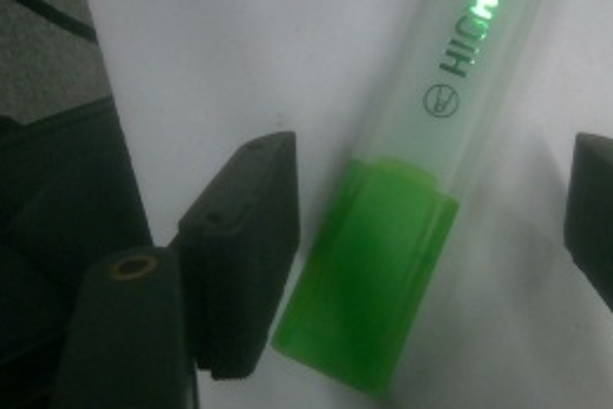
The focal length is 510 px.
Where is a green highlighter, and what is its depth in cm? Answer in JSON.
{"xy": [348, 318], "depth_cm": 9.6}
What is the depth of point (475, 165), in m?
0.112
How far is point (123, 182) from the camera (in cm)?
25.0
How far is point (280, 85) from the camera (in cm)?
11.8
